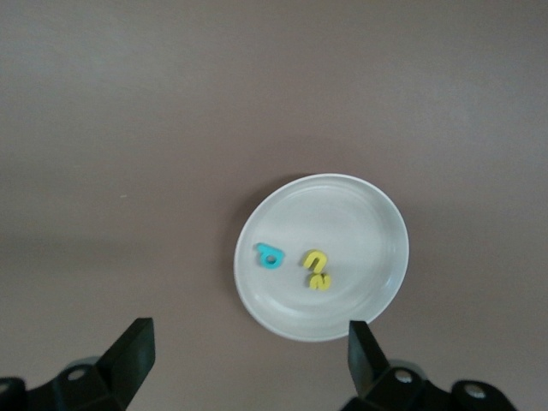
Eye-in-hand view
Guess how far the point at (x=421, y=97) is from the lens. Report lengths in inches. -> About 14.3 in
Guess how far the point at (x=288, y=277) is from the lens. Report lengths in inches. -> About 15.3 in
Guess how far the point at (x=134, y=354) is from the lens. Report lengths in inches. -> About 5.1 in
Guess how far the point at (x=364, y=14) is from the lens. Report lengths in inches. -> About 13.2 in
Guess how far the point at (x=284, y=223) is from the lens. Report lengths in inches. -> About 14.7 in
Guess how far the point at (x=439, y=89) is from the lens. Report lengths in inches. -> About 14.3 in
